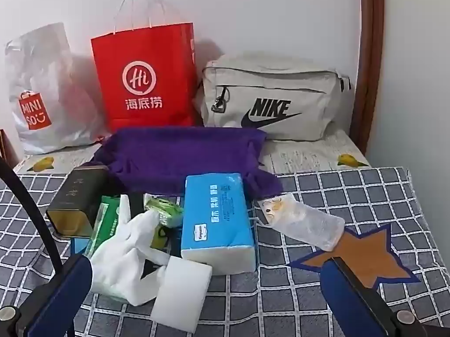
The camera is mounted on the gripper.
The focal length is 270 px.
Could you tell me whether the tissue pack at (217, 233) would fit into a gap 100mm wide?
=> Yep.
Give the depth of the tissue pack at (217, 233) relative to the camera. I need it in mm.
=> 320
